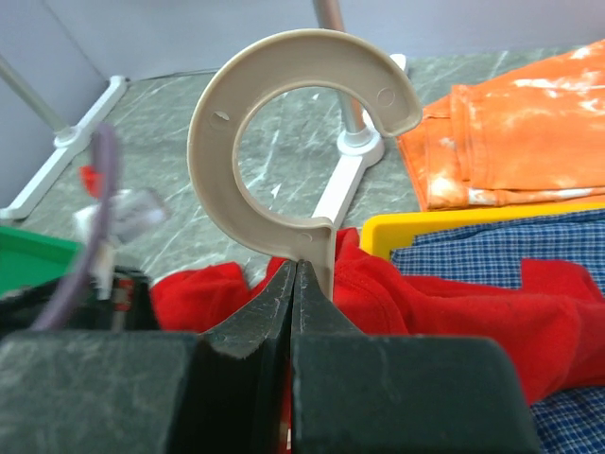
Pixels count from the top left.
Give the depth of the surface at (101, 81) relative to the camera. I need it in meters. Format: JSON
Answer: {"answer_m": 0.849}
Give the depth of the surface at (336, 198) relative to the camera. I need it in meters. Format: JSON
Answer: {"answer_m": 0.435}
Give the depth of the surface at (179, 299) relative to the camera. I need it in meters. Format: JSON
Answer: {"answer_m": 0.341}
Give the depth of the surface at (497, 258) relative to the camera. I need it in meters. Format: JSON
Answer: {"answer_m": 0.305}
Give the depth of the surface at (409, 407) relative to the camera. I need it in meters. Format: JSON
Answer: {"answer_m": 0.030}
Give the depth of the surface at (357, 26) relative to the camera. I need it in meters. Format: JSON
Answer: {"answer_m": 0.590}
